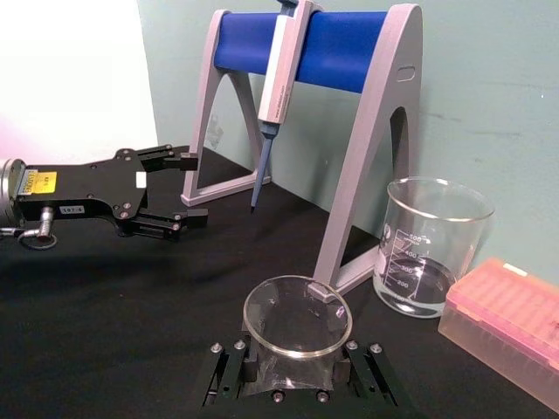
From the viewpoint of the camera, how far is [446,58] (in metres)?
0.342

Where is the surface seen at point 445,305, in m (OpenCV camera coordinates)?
(0.154, 0.089, 0.314)

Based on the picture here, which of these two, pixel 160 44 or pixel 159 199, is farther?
pixel 160 44

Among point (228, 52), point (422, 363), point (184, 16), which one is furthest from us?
point (184, 16)

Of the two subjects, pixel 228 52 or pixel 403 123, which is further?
pixel 228 52

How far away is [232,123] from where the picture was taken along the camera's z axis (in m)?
0.688

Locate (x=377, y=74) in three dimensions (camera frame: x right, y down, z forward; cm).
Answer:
(8.4, -11.3, 28.5)

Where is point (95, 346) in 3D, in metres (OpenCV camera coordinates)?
(-0.160, 0.120, 0.300)

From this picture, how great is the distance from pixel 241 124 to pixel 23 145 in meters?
0.580

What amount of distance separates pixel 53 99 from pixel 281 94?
754mm

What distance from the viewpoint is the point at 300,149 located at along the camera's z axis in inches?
21.80

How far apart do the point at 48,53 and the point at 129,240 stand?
2.090 feet

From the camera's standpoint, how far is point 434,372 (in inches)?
11.37

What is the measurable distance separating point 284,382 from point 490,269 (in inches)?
10.93

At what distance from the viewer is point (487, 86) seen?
321mm

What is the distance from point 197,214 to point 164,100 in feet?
2.356

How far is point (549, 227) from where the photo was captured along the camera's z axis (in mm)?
314

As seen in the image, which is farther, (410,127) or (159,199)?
(159,199)

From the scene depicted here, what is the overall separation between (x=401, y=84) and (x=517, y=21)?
0.110 metres

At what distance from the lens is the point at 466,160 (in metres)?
0.355

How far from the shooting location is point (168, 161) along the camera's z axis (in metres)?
0.344

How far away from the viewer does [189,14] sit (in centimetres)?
69.4

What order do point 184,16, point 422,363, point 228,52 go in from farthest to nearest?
point 184,16 → point 228,52 → point 422,363
